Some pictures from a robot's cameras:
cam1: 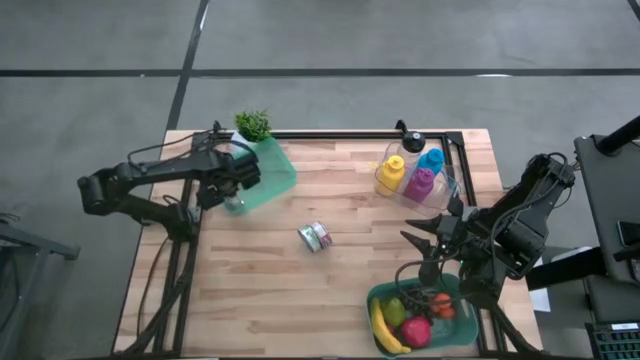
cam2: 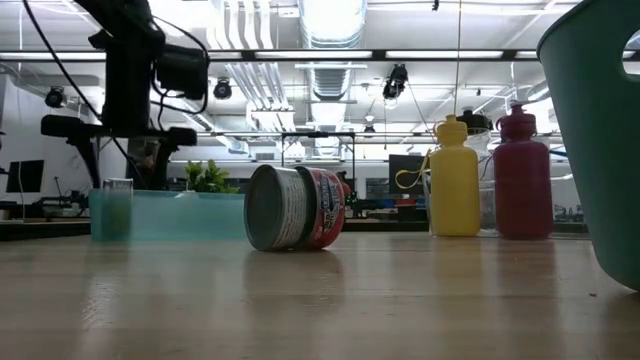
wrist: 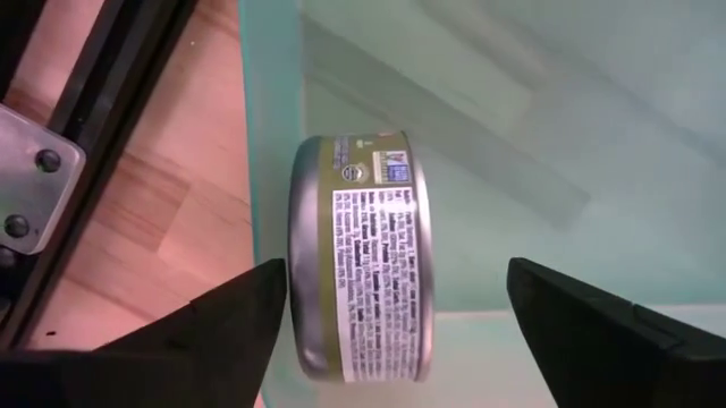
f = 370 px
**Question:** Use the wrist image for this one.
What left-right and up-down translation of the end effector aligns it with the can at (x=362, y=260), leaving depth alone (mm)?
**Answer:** 11 to the left / 12 up

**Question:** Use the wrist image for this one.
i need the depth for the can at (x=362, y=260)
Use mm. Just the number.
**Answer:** 92

